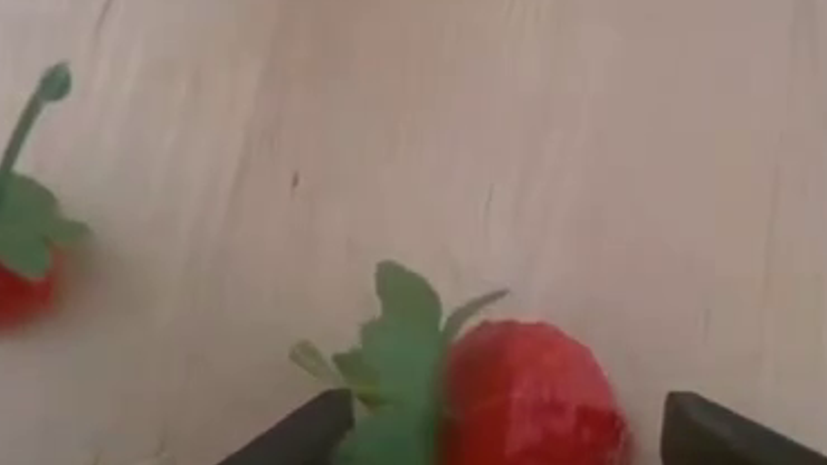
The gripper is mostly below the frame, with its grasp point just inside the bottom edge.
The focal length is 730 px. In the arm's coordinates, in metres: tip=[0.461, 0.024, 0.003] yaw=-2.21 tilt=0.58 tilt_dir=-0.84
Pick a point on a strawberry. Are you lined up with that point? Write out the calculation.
Strawberry: pixel (501, 428)
Spot straight below the gripper: (499, 438)
Gap right in the picture ≈ -0.003 m
Gap up in the picture ≈ 0.001 m
Picture right, in the arm's axes = (cos(yaw), sin(yaw)) = (cos(-2.21), sin(-2.21)) = (-0.597, -0.803)
Picture up, in the arm's axes = (-sin(yaw), cos(yaw)) = (0.803, -0.597)
Move = gap right × picture right + gap up × picture up = -0.003 × (-0.597, -0.803) + 0.001 × (0.803, -0.597) = (0.003, 0.002) m
Goal = tip + move = (0.461, 0.024) + (0.003, 0.002) = (0.464, 0.026) m
Length of the move = √(0.003² + 0.002²) = 0.004 m
Lined up (within 0.02 m)? 0.004 < 0.02, so yes
